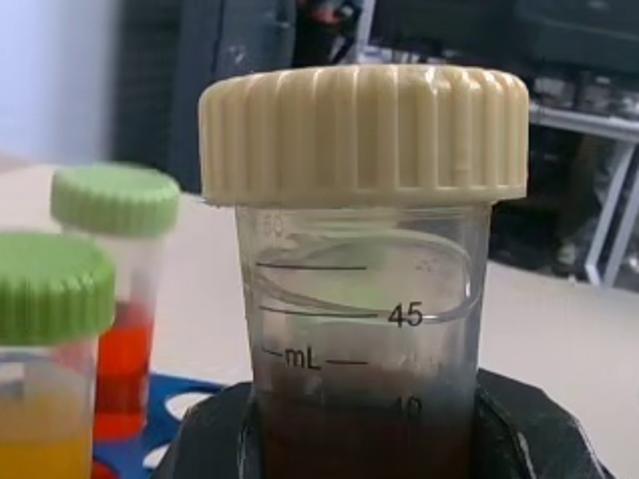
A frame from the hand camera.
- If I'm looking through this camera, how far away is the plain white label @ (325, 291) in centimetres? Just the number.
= plain white label not visible
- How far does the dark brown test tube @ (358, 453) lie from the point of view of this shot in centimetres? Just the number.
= 7.6
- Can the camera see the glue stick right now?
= no
